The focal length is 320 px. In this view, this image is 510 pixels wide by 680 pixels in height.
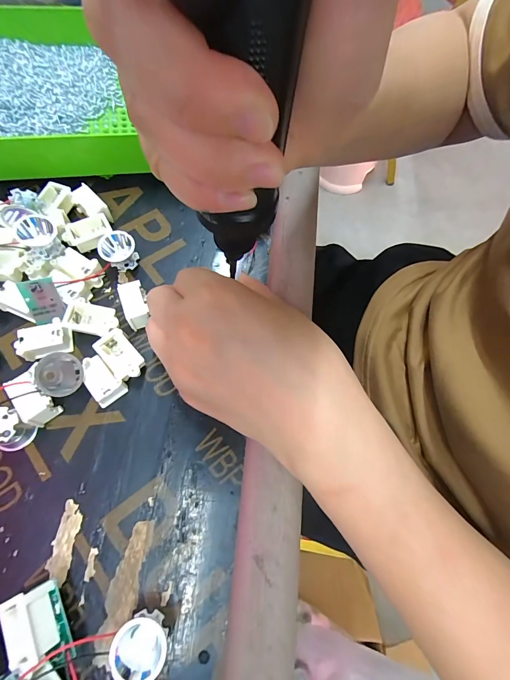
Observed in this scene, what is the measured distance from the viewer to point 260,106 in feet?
0.27

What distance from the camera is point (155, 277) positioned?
0.22m

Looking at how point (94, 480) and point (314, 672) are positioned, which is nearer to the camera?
point (94, 480)

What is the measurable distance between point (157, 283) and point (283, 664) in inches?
8.46

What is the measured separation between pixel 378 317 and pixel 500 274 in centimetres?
9.2

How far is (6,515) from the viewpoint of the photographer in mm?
163

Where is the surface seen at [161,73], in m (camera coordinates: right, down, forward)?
(-0.022, -0.064, 0.077)

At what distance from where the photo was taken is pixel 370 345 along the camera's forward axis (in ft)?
0.91

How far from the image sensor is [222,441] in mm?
186

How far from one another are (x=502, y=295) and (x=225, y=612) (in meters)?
0.25

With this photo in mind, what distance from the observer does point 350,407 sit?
0.14 meters

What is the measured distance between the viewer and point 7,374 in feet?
0.62

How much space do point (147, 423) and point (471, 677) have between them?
203 millimetres

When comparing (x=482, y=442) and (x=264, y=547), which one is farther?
(x=482, y=442)

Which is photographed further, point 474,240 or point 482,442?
point 474,240

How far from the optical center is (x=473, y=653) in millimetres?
150

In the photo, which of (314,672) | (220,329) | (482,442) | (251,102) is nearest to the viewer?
(251,102)

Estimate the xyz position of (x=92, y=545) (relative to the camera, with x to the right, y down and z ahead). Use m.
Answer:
(-0.082, 0.104, 0.162)

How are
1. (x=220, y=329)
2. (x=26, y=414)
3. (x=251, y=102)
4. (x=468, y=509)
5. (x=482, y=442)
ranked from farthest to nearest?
(x=468, y=509), (x=482, y=442), (x=26, y=414), (x=220, y=329), (x=251, y=102)

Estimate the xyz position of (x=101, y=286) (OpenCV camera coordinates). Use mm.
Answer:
(-102, -36, 214)

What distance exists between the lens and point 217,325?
139 millimetres

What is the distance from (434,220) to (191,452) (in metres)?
1.30

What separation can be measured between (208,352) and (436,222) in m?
1.31
